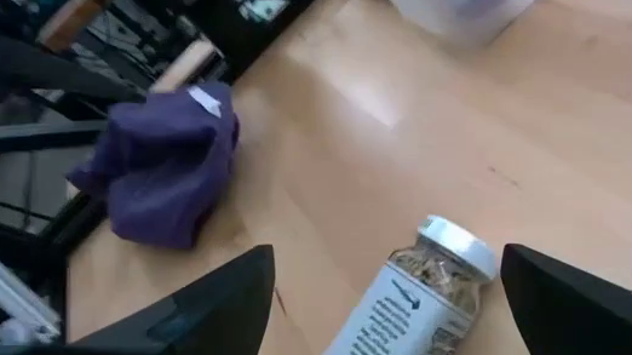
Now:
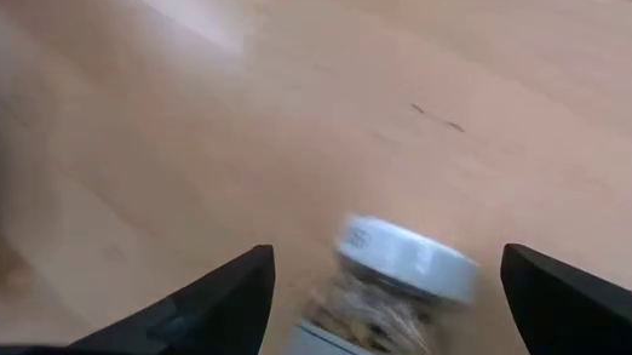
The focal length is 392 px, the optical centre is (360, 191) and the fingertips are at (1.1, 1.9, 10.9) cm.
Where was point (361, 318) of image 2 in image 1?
[419, 265]
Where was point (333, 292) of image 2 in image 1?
[407, 251]
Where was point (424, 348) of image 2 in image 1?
[450, 287]
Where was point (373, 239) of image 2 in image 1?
[436, 225]
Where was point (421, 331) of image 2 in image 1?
[451, 279]
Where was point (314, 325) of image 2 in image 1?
[393, 264]
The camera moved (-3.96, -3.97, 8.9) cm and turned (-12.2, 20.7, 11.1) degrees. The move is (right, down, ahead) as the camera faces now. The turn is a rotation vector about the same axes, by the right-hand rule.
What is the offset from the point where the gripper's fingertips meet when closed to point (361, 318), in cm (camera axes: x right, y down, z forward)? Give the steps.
Match in image 1: (419, 265)
Lens distortion: small
Without the rotation = (419, 265) rotated by (12.2, -20.7, -11.1) degrees = (281, 182)
Shift in y = 182 - 318 = -136 px
Pixels from centre = 182 - 191 = -9 px
Depth = (focal length * move down - pixels from centre * move ahead) / shift = (392 * (-3.97) - (-9) * 8.9) / (-136) = (-1556.24 - (-80.1)) / (-136) = -1476.14 / (-136) = 10.9 cm
Right of the camera = (x - centre x) * depth / focal length = (361 - 360) * 10.9 / 392 = 0.0 cm
Down from the camera = (y - centre y) * depth / focal length = (318 - 191) * 10.9 / 392 = 3.5 cm
Offset = (right, down, depth) - fingertips = (0.0, 3.5, 10.9) - (1.1, 1.9, 10.9) = (-1.1, 1.6, 0.0) cm
If I closed now, would that point be between the fingertips? maybe
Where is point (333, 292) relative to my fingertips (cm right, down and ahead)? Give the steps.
Match in image 1: (407, 251)
Lens distortion: small
Without the rotation = (407, 251) rotated by (12.2, -20.7, -11.1) degrees = (267, 171)
Shift in y = 171 - 292 = -121 px
Pixels from centre = 171 - 191 = -20 px
Depth = (focal length * move down - pixels from centre * move ahead) / shift = (392 * (-3.97) - (-20) * 8.9) / (-121) = (-1556.24 - (-178)) / (-121) = -1378.24 / (-121) = 11.4 cm
Right of the camera = (x - centre x) * depth / focal length = (333 - 360) * 11.4 / 392 = -0.8 cm
Down from the camera = (y - centre y) * depth / focal length = (292 - 191) * 11.4 / 392 = 2.9 cm
Offset = (right, down, depth) - fingertips = (-0.8, 2.9, 11.4) - (1.1, 1.9, 10.9) = (-1.9, 1.0, 0.5) cm
If I closed now, would that point be between the fingertips? maybe
